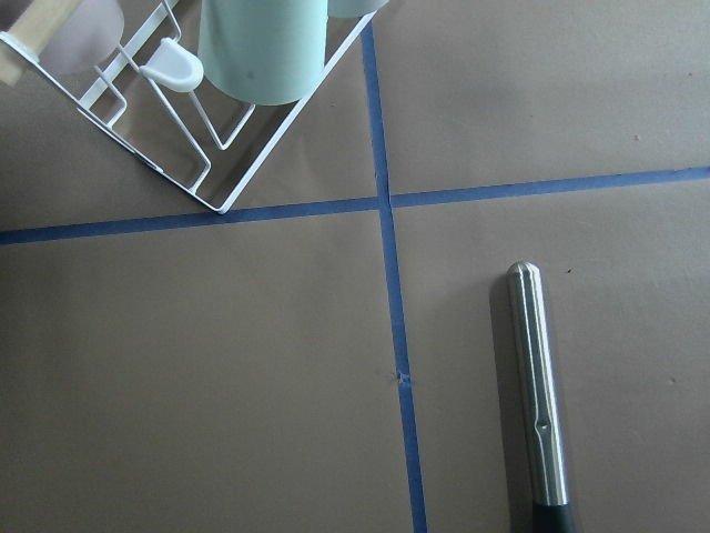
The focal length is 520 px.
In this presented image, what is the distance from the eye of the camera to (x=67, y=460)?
0.369 m

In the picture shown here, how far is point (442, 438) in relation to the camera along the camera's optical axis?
15.09 inches

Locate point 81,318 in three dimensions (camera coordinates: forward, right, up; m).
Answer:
(0.377, -0.200, -0.036)

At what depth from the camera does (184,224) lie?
38.6 centimetres

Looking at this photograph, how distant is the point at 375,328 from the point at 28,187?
279 mm

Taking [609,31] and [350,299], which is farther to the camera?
[609,31]

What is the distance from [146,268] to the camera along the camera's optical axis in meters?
0.382

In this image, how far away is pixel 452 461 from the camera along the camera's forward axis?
38.2cm

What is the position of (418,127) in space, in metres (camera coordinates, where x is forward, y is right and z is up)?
(0.401, 0.049, 0.111)

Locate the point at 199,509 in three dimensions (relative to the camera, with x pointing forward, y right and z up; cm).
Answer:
(37.1, -11.3, -17.2)

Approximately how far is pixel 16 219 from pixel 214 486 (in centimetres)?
24.5

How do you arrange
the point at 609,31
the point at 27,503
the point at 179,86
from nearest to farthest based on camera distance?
1. the point at 179,86
2. the point at 27,503
3. the point at 609,31

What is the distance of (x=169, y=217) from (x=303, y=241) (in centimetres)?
10.2

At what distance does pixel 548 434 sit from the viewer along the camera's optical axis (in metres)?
0.367

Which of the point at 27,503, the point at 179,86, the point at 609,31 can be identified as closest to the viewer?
the point at 179,86

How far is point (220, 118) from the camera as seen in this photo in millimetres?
390

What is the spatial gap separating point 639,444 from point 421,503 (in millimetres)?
172

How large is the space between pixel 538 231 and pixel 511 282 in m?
0.049

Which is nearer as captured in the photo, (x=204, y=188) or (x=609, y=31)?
(x=204, y=188)

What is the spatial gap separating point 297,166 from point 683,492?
384mm

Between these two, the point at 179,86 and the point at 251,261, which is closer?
the point at 179,86

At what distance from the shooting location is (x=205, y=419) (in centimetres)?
37.6

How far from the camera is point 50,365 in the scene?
0.373 m
